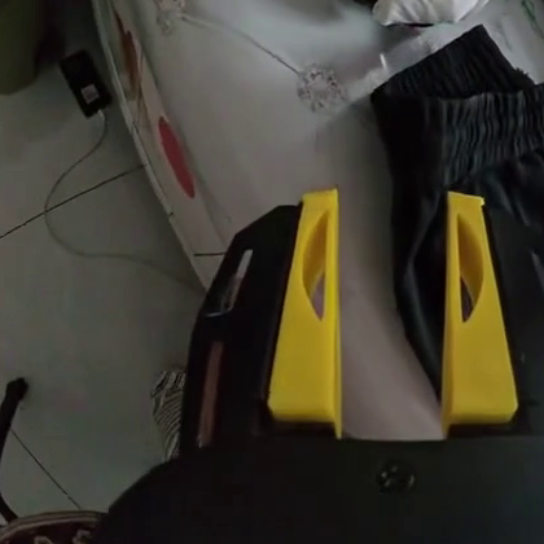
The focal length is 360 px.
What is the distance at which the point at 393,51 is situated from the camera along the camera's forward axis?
0.883ft

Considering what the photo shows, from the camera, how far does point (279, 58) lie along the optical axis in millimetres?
234

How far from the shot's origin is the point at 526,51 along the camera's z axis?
383mm

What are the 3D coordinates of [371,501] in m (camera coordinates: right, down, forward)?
(0.012, 0.036, 0.050)

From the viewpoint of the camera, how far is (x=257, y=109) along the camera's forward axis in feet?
0.789

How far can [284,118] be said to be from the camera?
240mm

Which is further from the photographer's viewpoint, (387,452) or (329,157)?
(329,157)

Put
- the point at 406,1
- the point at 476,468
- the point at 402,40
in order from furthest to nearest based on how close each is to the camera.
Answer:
the point at 402,40
the point at 406,1
the point at 476,468

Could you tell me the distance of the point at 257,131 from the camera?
0.804 feet

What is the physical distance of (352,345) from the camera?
0.889 ft

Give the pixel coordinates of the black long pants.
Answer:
(482, 152)

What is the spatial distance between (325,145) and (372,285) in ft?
0.359

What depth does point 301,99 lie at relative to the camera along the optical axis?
240 millimetres

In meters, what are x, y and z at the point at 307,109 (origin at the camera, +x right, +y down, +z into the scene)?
(0.021, -0.114, 0.242)

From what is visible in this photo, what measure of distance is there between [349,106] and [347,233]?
0.320 ft

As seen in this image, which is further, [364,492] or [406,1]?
[406,1]

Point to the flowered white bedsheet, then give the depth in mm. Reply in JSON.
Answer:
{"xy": [218, 14], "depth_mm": 225}

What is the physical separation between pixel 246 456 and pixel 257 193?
0.724 ft

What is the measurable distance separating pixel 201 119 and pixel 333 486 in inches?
10.21
